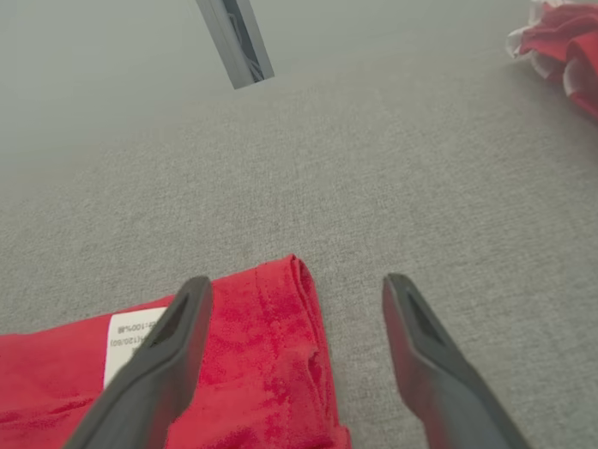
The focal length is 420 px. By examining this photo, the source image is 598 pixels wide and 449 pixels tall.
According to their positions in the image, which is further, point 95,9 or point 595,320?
point 95,9

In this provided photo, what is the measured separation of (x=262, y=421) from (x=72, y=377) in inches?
3.29

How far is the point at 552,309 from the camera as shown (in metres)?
0.144

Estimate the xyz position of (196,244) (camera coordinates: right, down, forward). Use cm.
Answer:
(-5.4, 1.0, 21.9)

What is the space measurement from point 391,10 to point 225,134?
0.463 m

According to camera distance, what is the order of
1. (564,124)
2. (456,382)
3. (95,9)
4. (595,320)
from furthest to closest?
(95,9) → (564,124) → (595,320) → (456,382)

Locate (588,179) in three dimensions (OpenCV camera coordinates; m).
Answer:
(0.121, -0.019, 0.177)

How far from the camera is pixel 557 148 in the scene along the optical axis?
0.196 metres

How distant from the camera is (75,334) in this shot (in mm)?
177

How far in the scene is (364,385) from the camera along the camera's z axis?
0.470 feet

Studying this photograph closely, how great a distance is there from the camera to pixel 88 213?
0.284 meters

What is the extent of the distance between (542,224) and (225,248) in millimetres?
140

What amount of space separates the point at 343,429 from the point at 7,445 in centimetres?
12.1

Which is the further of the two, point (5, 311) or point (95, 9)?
point (95, 9)

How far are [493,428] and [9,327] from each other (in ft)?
0.780

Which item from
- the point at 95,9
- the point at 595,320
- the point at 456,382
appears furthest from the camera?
the point at 95,9

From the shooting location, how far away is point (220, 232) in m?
0.221

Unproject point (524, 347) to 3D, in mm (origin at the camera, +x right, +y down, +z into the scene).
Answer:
(73, 40, 138)

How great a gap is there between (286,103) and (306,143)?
7.7 cm

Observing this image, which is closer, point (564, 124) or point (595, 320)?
point (595, 320)

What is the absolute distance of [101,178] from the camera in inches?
12.65

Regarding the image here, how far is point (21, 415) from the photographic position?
0.491ft

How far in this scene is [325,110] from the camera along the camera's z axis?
0.295 meters
